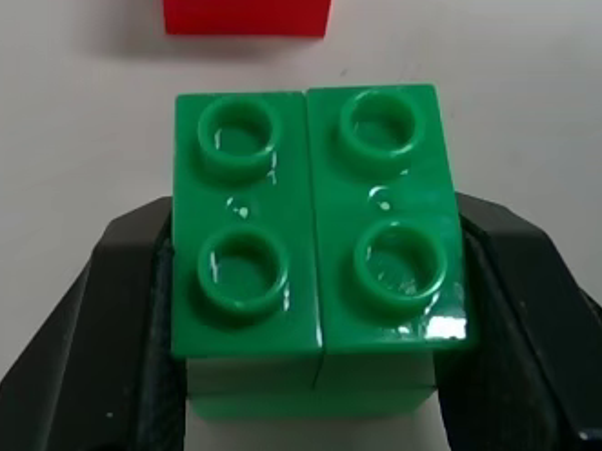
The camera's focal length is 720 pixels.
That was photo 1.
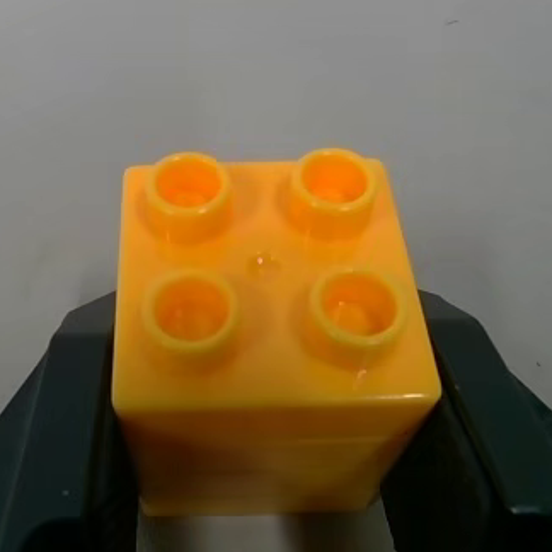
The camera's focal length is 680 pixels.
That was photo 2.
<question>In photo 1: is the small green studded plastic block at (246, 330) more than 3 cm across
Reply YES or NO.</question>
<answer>NO.</answer>
